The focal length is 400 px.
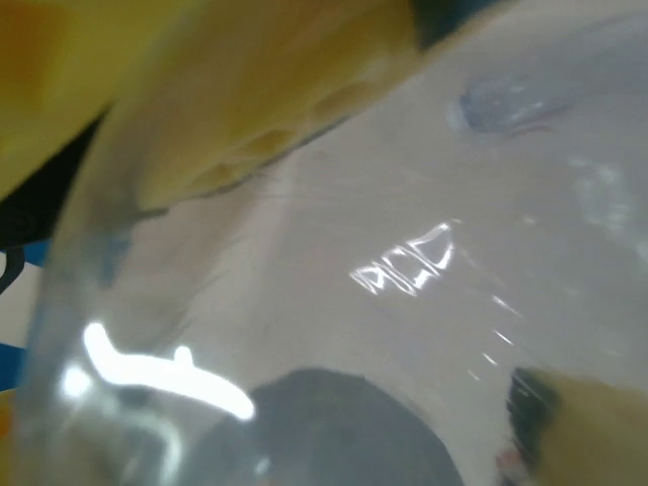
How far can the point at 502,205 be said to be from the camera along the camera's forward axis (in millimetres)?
330

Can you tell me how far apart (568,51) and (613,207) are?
13.0cm

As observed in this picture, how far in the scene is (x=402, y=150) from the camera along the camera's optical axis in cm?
44.9

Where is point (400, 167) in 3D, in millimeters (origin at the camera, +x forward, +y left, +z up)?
(440, -87, 83)

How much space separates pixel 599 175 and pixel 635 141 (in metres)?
0.032

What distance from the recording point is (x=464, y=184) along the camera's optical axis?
1.204 feet

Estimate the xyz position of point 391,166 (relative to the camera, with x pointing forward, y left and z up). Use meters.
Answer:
(0.449, -0.078, 0.086)

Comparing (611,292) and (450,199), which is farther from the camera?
(450,199)

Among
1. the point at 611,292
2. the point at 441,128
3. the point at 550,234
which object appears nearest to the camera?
the point at 611,292

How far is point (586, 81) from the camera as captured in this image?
31.2 centimetres

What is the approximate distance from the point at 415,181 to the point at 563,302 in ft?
0.637

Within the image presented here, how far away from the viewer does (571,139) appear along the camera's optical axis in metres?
0.315

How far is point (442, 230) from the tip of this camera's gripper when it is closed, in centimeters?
29.2

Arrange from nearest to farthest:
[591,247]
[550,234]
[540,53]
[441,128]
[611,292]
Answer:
[611,292] → [591,247] → [550,234] → [540,53] → [441,128]

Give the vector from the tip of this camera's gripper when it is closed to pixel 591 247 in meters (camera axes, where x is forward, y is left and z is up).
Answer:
(0.173, -0.182, 0.031)

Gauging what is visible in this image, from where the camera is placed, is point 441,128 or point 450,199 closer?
point 450,199

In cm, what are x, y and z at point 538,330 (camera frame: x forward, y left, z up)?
(26.6, -14.5, -5.9)

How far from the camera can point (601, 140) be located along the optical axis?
0.975 ft

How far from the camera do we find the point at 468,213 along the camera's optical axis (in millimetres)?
350

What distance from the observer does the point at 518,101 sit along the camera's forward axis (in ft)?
1.102

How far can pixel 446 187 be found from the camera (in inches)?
15.02

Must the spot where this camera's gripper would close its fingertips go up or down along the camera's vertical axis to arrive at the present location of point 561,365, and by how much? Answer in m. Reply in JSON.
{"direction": "down", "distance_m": 0.043}

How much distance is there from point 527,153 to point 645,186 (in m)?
0.094

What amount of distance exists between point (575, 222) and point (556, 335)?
85 mm

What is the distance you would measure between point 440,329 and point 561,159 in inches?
6.50

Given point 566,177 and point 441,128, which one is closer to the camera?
point 566,177
